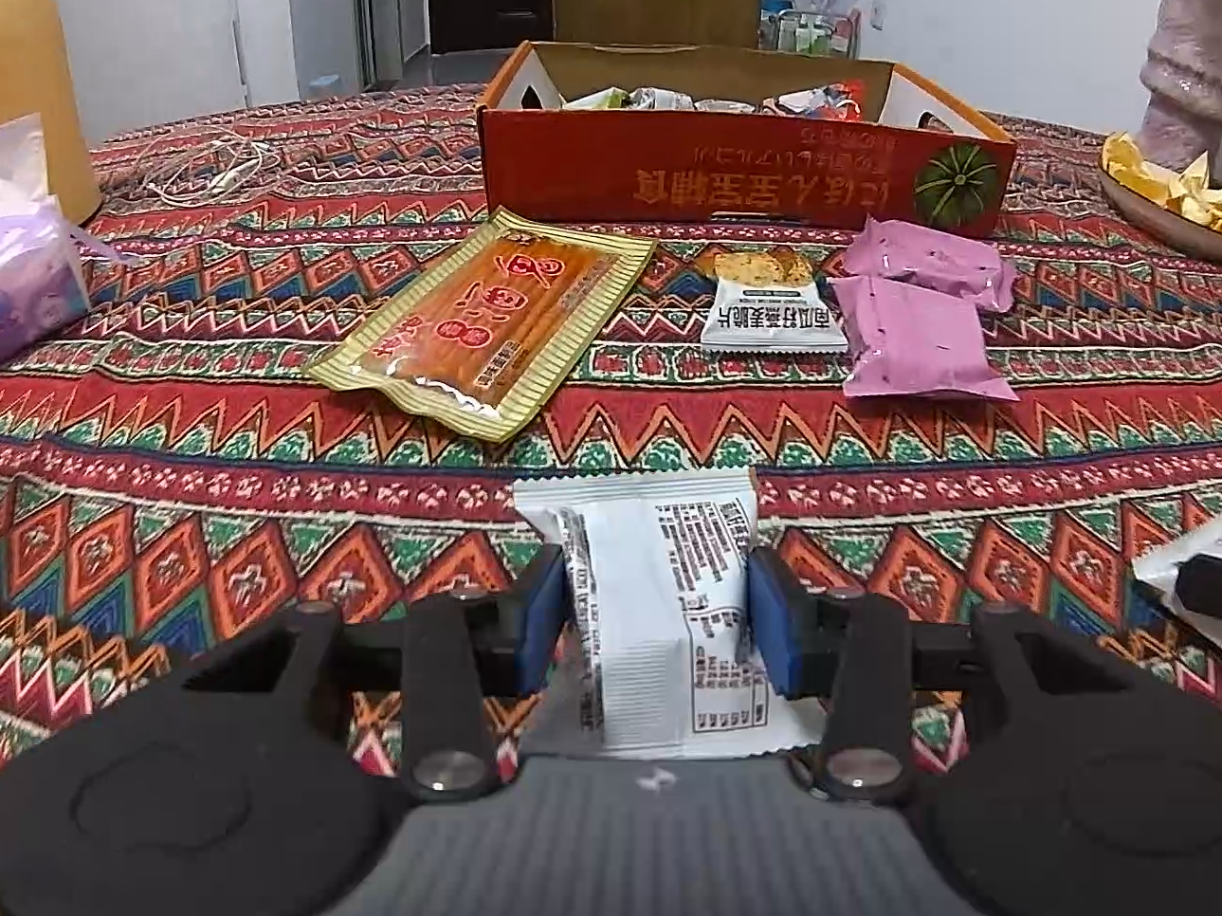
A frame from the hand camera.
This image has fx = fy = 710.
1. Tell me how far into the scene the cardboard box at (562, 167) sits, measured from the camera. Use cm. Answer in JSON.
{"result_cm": 38.5}
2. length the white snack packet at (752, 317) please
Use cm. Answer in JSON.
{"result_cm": 5.7}
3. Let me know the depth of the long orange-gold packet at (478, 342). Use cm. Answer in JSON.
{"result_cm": 28.6}
